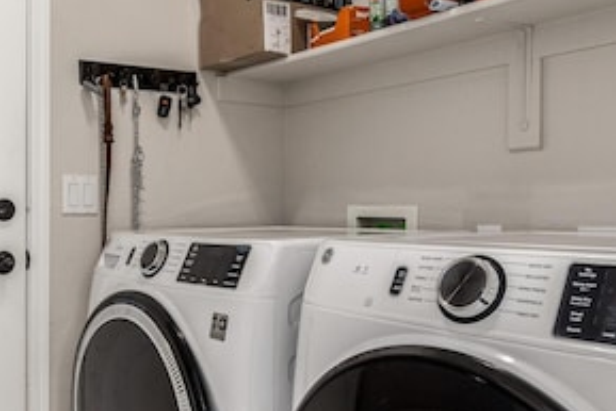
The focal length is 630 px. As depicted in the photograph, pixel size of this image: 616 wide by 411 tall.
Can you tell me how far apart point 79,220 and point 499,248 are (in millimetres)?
1245

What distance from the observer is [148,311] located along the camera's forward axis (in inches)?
52.9

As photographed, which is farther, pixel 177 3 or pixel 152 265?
pixel 177 3

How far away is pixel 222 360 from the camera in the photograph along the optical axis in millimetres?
1199

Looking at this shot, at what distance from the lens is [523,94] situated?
176cm

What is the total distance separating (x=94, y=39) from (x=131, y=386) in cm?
105

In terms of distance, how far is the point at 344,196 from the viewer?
2179 millimetres

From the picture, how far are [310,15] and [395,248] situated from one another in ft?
3.84

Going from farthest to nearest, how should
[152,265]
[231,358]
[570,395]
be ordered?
[152,265]
[231,358]
[570,395]

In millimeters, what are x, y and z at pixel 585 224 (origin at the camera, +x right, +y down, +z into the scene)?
(630, 47, 1668)

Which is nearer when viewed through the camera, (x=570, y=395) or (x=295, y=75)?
(x=570, y=395)

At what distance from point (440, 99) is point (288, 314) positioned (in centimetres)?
97

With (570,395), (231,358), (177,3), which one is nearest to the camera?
(570,395)

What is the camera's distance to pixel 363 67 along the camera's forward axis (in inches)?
83.2

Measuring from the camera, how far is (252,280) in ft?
3.96

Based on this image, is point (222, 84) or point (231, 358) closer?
point (231, 358)

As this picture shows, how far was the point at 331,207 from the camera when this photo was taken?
7.27ft

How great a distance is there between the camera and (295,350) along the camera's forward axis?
4.00ft

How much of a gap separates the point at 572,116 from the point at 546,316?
989 millimetres

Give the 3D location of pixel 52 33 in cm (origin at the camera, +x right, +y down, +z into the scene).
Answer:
(-74, -51, 172)

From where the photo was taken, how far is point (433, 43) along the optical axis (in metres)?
1.88

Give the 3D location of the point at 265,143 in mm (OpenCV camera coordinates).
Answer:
(-169, -226, 2319)

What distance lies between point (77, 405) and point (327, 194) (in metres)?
1.10
